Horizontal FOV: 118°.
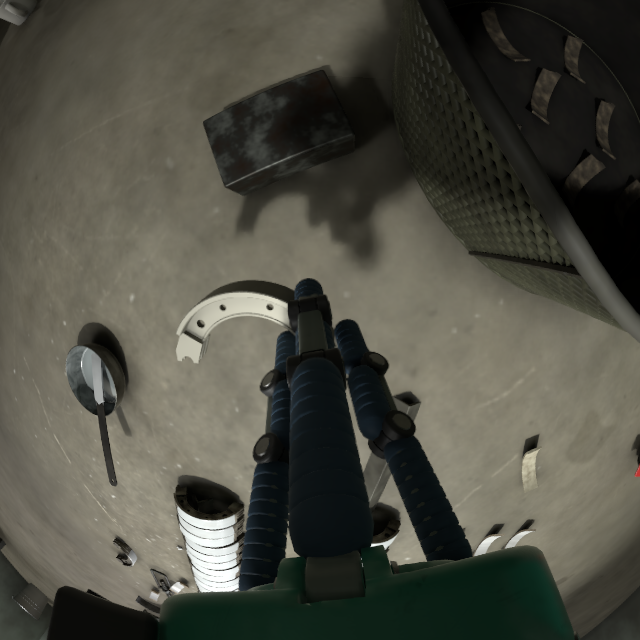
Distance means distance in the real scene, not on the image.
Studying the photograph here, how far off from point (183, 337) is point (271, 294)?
0.07 meters

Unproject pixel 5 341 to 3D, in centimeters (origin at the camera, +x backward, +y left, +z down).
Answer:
(-38.1, 61.2, 4.2)

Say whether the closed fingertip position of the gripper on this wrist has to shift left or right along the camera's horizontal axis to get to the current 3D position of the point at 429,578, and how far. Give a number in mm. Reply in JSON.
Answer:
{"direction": "right", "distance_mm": 17}

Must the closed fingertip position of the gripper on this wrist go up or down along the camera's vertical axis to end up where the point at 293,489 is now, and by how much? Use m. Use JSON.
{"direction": "down", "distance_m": 0.026}

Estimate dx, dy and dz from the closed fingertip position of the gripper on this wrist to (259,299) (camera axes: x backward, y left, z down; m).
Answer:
(0.002, 0.033, -0.018)

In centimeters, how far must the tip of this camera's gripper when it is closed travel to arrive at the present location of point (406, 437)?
8.2

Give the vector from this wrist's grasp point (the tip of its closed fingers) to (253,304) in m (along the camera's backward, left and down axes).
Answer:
(0.000, 0.036, -0.016)

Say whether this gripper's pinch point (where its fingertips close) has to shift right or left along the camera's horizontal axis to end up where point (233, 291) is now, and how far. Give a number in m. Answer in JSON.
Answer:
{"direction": "left", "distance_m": 0.045}

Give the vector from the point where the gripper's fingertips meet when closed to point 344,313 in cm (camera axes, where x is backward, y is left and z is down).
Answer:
(-13.1, -2.6, -1.3)

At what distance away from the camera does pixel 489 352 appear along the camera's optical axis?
0.985 ft

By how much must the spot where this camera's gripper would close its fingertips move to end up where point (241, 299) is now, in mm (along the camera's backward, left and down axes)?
(1, 43, -19)

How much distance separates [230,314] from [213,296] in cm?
1.7

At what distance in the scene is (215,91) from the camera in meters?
0.27

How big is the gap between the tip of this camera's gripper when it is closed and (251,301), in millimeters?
41

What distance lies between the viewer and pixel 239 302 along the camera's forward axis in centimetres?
17.6

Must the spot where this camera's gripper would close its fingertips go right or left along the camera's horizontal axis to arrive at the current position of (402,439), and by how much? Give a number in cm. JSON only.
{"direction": "right", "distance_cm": 3.5}

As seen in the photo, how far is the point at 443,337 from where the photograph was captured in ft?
0.99

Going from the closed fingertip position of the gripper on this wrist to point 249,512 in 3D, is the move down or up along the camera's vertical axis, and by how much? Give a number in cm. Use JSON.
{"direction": "down", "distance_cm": 6.6}

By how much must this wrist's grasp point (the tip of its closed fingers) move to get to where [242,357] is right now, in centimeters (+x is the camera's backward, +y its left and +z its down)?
(-15.2, 8.2, 3.4)
